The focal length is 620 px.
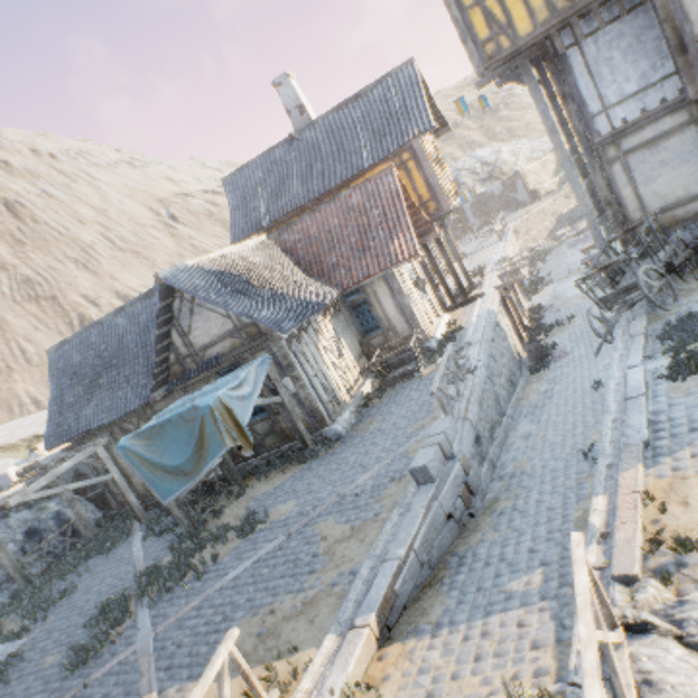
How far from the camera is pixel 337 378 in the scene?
64.3 ft

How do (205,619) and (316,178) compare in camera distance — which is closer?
(205,619)

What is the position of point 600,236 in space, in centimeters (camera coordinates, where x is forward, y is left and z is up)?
(1730, -706, 311)

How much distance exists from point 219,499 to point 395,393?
6142 mm

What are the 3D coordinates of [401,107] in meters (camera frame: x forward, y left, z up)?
(25.54, -2.16, 9.76)

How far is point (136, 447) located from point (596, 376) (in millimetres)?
13767

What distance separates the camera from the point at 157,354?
18141mm

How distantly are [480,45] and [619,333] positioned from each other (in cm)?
818

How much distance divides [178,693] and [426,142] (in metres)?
22.8

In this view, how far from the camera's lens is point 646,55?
50.0 ft

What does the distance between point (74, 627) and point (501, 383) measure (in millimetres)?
13643

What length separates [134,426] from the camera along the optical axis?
66.5 feet

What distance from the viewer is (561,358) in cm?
2462

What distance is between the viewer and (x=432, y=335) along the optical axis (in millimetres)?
22173

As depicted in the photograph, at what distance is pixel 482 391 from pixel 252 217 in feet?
50.7

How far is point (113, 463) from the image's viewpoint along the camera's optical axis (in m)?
19.8

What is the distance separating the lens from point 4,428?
3706cm

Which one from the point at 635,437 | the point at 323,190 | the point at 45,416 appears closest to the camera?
the point at 635,437

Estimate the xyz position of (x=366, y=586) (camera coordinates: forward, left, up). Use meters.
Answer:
(9.47, -0.28, -3.72)

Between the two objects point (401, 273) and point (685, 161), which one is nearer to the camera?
point (685, 161)

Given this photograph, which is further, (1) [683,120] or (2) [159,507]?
(2) [159,507]

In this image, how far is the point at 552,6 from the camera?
1517cm

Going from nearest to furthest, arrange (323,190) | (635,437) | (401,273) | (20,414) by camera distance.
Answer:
(635,437) < (401,273) < (323,190) < (20,414)
